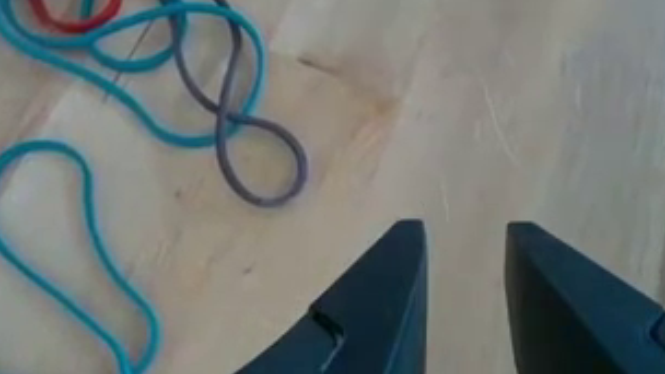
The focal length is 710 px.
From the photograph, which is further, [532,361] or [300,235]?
[300,235]

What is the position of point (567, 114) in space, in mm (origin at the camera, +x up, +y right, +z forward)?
(22, 73, 214)

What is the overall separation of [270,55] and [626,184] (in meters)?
0.114

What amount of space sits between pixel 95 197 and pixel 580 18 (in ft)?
0.518

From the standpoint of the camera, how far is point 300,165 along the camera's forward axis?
0.203 m

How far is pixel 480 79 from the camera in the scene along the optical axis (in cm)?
21.6

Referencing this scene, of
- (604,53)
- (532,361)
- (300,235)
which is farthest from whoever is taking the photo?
(604,53)

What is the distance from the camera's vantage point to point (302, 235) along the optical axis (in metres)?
0.196

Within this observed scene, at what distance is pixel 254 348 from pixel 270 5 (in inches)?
4.01

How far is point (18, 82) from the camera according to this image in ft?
0.676

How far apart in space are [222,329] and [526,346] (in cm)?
10.8

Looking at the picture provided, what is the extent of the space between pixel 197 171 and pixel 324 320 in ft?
0.433

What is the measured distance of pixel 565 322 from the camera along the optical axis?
7.9cm

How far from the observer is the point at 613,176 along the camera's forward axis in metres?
0.208

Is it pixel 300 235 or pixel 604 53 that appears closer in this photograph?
pixel 300 235

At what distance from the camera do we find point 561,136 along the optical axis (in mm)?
211

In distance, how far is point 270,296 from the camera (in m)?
0.191

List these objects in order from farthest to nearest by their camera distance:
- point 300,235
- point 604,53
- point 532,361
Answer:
1. point 604,53
2. point 300,235
3. point 532,361

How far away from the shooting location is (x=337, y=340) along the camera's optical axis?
70mm

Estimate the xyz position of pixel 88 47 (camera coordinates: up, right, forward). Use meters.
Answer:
(0.040, -0.069, 0.210)

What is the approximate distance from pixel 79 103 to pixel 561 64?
14.4cm

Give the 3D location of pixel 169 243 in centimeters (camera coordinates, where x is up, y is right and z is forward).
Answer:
(-1.4, -4.2, 19.4)
